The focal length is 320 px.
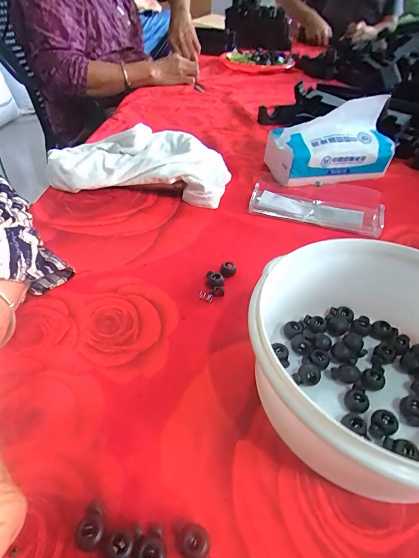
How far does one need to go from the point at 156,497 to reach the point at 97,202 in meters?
0.345

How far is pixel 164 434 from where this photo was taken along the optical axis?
21.2 centimetres

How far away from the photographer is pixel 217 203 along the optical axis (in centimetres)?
40.6

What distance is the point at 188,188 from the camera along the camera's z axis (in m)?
0.407

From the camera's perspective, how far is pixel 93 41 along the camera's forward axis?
77.2 centimetres

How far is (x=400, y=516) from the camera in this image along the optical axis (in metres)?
0.177

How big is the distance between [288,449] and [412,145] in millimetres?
512

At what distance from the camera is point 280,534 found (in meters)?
0.174

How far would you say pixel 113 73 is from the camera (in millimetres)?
766

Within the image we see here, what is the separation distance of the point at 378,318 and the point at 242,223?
0.184 m

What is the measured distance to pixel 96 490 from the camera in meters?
0.188

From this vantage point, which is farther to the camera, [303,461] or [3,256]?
[3,256]

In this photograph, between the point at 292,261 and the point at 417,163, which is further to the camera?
the point at 417,163

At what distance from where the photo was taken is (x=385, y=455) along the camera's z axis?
0.435 ft

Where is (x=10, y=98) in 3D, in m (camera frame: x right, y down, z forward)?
(-1.130, -1.026, 1.813)

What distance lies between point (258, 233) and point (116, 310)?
18.2cm

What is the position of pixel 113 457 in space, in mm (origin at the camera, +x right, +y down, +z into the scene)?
(-61, 112, 201)

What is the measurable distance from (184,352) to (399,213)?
0.356m

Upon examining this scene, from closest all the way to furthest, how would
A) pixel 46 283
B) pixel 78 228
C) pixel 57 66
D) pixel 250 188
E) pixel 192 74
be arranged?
pixel 46 283, pixel 78 228, pixel 250 188, pixel 57 66, pixel 192 74

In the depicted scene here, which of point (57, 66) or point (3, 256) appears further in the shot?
point (57, 66)

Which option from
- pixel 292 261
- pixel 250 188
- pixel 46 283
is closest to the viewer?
pixel 292 261

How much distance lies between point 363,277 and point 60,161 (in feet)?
1.244

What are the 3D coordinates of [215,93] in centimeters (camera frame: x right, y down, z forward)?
(1.4, -44.8, 77.3)
